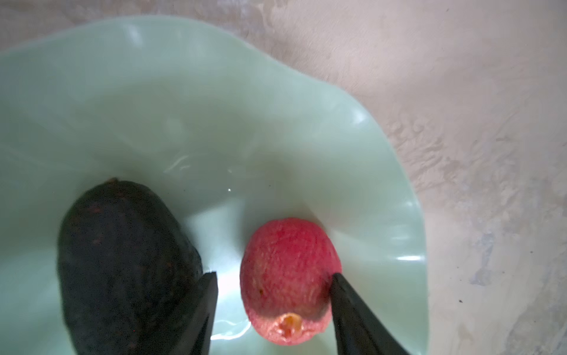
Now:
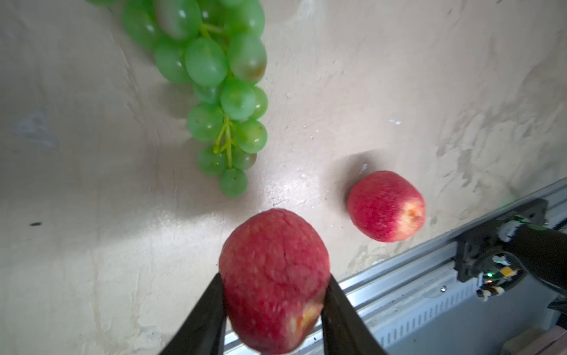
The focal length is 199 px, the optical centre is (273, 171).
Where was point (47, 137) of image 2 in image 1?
out of view
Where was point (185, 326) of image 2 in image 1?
on the gripper
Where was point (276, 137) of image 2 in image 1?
out of view
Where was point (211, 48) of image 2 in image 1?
out of view
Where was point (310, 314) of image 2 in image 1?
moved
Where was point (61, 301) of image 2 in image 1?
out of view
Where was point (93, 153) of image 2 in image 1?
out of view
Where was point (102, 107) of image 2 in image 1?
out of view
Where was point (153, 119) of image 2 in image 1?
out of view
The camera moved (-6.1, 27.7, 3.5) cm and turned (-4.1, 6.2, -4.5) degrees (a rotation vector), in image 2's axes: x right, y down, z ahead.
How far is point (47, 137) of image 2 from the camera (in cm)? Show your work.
Match in image 1: out of view, so can't triangulate
Depth by eye ≈ 10.8 cm
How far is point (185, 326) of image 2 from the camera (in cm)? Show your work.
Match in image 1: it moves with the camera, so can't triangulate
Depth by eye ≈ 6.3 cm
